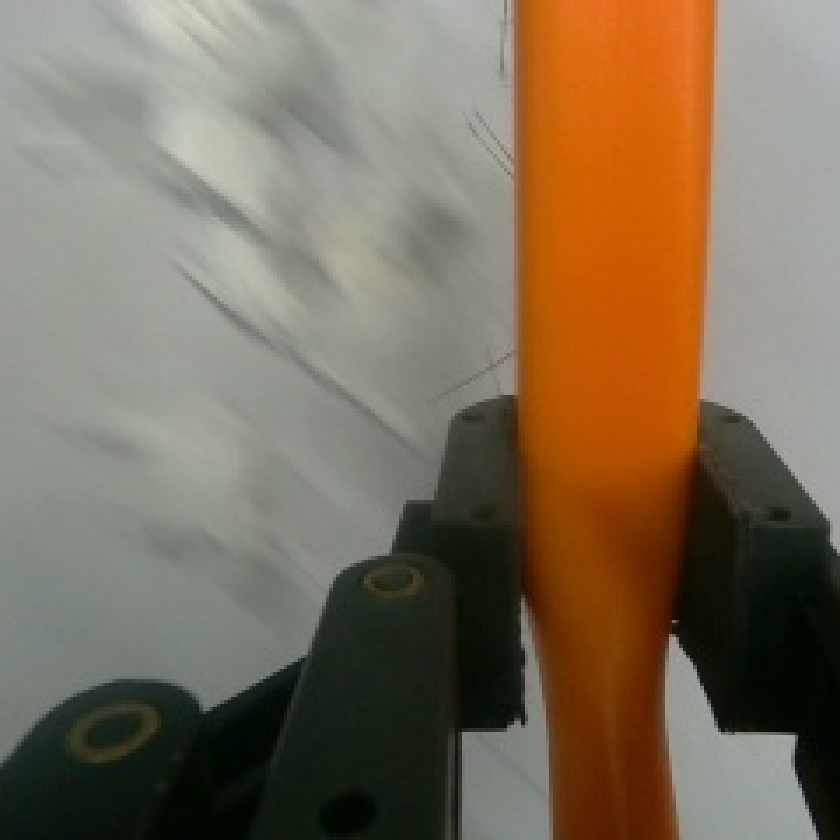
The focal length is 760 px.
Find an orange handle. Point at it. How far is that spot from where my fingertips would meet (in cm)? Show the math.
Where the fingertips would meet: at (587, 463), depth ≈ 11.2 cm
Orange handle: at (614, 54), depth ≈ 7.8 cm
Ahead = object depth − fingertip depth = 7.8 − 11.2 = -3.4 cm
Right of the fingertips ≈ 0.0 cm
Down from the fingertips ≈ -4.4 cm
Distance = √(ahead² + right² + down²) = √((-3.4)² + 0.0² + (-4.4)²) = 5.6 cm
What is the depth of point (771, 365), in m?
0.217
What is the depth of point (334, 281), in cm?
21.1
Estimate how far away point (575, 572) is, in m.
0.090
